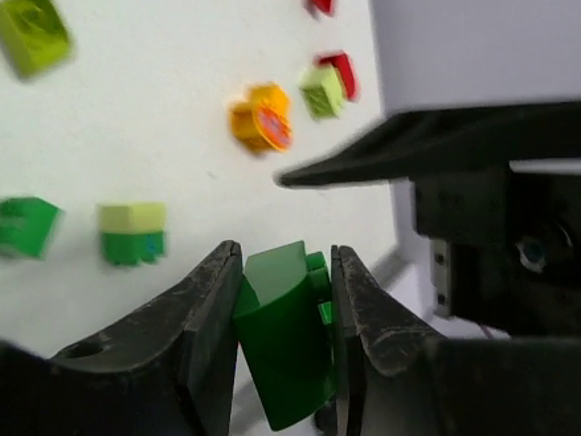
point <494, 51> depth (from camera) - 76 cm
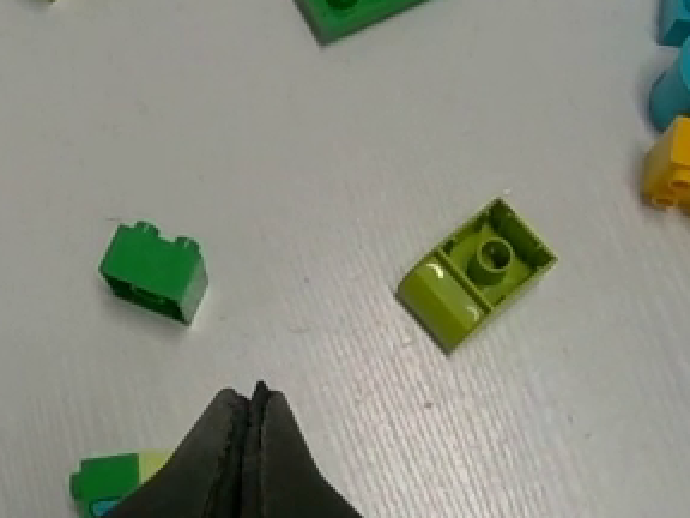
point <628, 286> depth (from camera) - 36 cm
